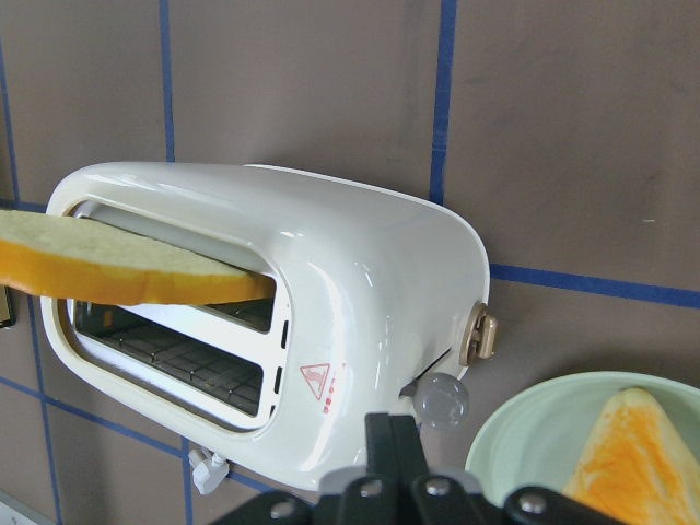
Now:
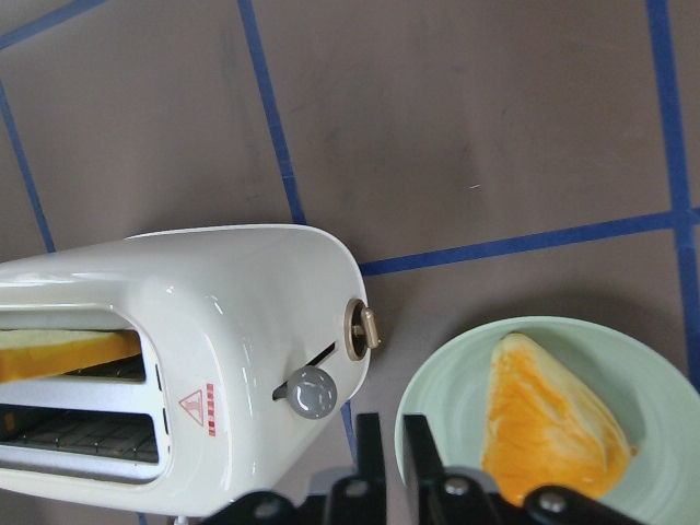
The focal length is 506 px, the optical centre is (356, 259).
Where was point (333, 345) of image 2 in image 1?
[452, 345]
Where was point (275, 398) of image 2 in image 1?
[400, 395]
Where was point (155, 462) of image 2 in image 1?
[252, 414]
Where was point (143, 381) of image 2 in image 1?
[265, 331]
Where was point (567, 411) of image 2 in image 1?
[676, 491]
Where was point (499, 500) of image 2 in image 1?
on the gripper
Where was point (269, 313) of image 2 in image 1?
[417, 303]
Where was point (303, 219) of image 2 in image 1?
[441, 199]
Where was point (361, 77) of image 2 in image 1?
[560, 64]
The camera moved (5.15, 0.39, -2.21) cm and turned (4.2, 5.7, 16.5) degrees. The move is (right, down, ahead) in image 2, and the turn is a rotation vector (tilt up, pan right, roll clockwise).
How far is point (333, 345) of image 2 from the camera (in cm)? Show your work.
In image 1: (452, 345)
Lens distortion: small
With the camera's turn undone = (452, 345) rotated by (-4.2, -5.7, -16.5) degrees = (428, 358)
Parallax in x = 428 - 333 = 95 px
Pixels from centre = 428 - 356 = 72 px
Depth = (focal length * move right - pixels from centre * move ahead) / parallax = (506 * 5.15 - 72 * (-2.21)) / 95 = (2605.9 - (-159.12)) / 95 = 2765.02 / 95 = 29.1 cm
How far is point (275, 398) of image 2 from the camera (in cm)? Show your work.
In image 1: (400, 395)
Lens distortion: small
With the camera's turn undone = (400, 395) rotated by (-4.2, -5.7, -16.5) degrees = (393, 423)
Parallax in x = 393 - 275 = 118 px
Pixels from centre = 393 - 356 = 37 px
Depth = (focal length * move right - pixels from centre * move ahead) / parallax = (506 * 5.15 - 37 * (-2.21)) / 118 = (2605.9 - (-81.77)) / 118 = 2687.67 / 118 = 22.8 cm
